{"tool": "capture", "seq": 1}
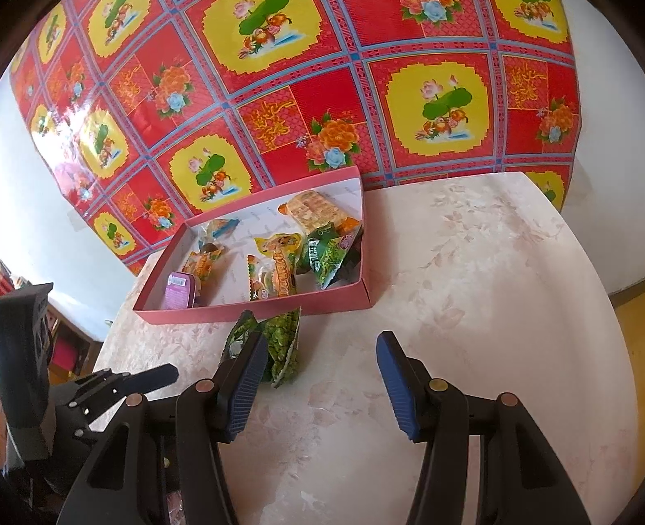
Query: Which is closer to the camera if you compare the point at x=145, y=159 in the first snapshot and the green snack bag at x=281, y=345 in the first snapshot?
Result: the green snack bag at x=281, y=345 in the first snapshot
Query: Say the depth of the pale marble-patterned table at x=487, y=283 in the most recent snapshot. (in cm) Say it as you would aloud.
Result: sixteen centimetres
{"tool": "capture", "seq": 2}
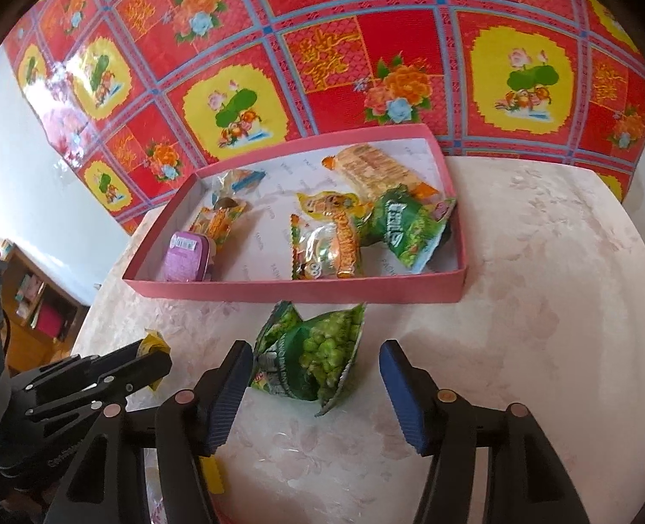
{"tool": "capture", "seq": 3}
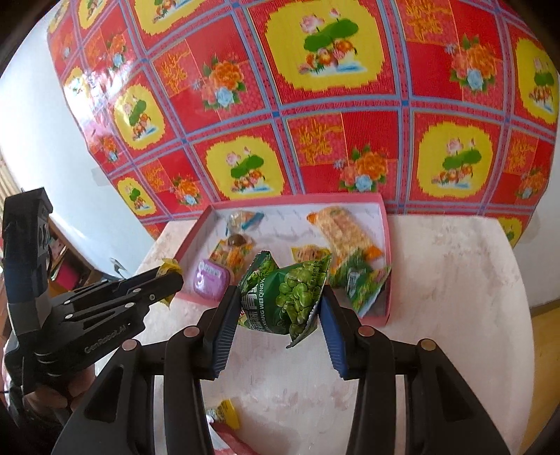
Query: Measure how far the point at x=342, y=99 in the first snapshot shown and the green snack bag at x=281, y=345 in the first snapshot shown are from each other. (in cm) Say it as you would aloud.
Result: twenty-four centimetres
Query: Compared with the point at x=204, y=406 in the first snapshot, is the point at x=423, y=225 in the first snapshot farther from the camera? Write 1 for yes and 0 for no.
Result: 1
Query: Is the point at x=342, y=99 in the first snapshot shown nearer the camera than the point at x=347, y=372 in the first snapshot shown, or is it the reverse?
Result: the point at x=347, y=372 in the first snapshot shown
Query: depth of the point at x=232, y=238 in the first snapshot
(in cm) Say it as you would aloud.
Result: thirty-two centimetres
